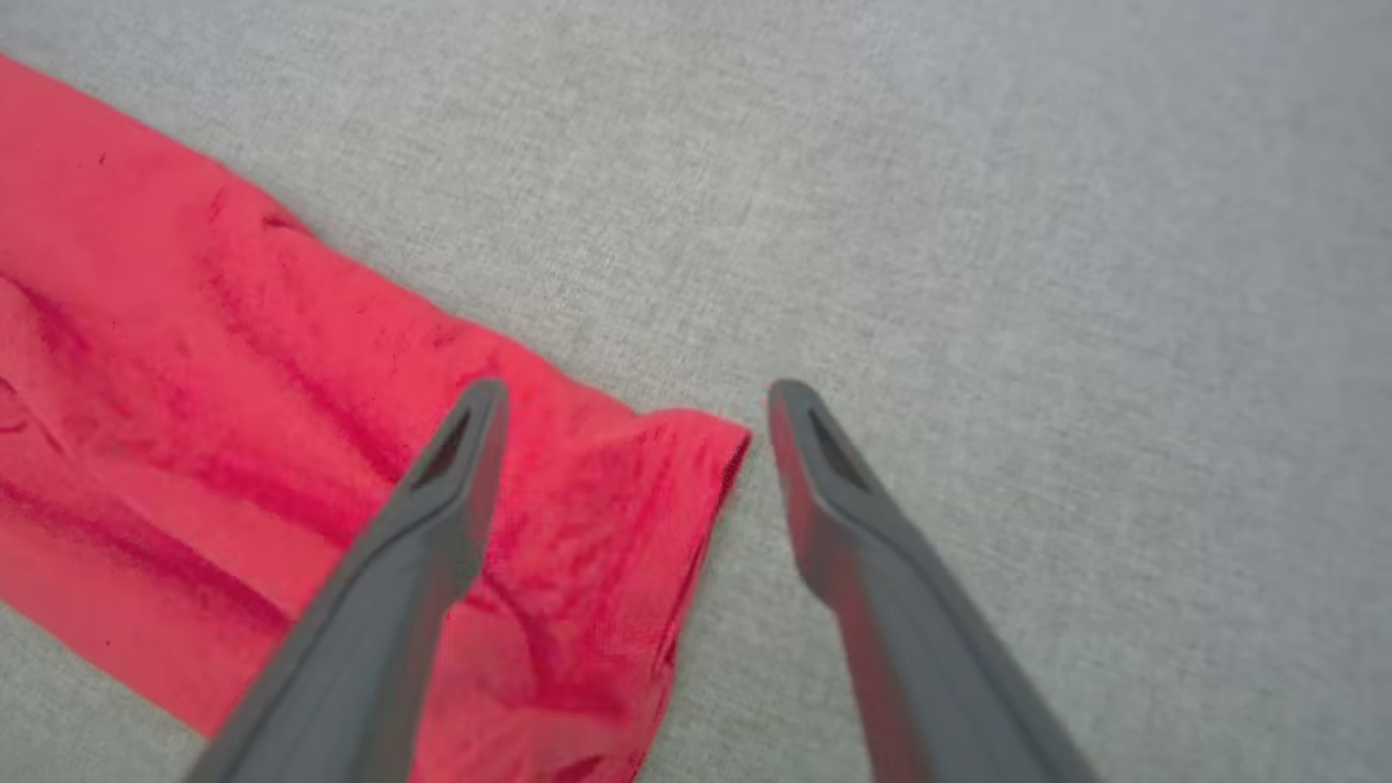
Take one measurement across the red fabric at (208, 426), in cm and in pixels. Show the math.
Physical size ≈ 13.1 cm
Opposite edges: (86, 657), (311, 236)
Size in pixels = √((311 - 86)² + (657 - 236)²) = 477 px
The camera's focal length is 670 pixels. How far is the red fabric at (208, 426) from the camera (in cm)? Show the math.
Distance = focal length · physical size / size in pixels = 670 · 13.1 / 477 = 18.4 cm
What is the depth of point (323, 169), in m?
0.224
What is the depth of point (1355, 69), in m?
0.225
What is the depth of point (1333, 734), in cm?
15.1
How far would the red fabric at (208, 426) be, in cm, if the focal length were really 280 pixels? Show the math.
Distance = focal length · physical size / size in pixels = 280 · 13.1 / 477 = 7.7 cm
